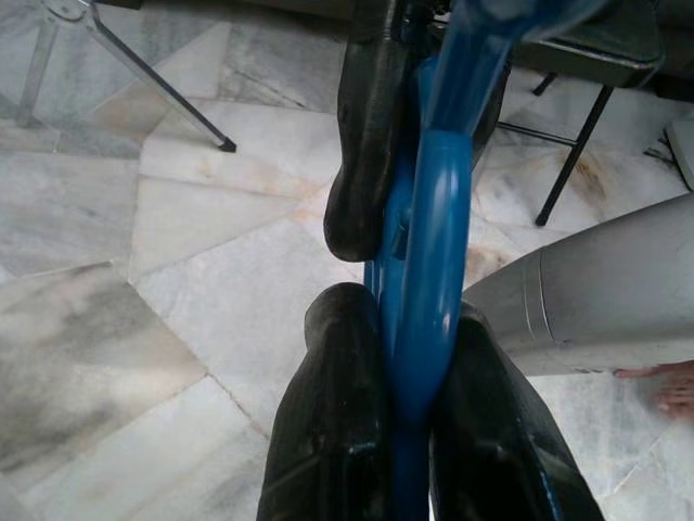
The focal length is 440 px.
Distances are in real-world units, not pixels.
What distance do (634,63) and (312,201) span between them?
59.7cm

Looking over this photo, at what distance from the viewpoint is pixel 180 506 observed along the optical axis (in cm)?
67.1

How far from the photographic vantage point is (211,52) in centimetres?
106.9

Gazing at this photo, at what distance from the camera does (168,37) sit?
1070mm

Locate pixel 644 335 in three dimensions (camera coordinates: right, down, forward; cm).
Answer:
(15.4, 4.0, 22.9)

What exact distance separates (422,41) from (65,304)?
86.1cm

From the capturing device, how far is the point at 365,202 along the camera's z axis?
99 mm

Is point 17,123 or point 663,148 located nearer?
point 17,123

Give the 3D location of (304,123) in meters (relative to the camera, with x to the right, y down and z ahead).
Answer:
(-0.109, -0.315, 1.016)

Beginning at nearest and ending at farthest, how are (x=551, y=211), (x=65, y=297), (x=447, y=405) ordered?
(x=447, y=405) < (x=65, y=297) < (x=551, y=211)

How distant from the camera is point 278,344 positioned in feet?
2.613

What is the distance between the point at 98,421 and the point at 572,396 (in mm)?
854

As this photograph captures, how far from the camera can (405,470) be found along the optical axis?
2.60 inches

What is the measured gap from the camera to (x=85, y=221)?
0.844m

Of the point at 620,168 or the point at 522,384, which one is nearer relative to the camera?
the point at 522,384

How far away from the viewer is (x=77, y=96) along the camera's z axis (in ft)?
3.153

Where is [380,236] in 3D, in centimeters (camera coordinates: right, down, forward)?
(0.7, -0.5, 10.0)

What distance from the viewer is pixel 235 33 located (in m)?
1.110

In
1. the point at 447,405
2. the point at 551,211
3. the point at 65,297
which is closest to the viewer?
the point at 447,405

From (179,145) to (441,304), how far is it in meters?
0.994

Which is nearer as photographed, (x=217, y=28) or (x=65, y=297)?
(x=65, y=297)

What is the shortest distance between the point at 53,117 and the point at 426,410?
3.700 feet

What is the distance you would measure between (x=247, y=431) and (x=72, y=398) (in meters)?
0.289
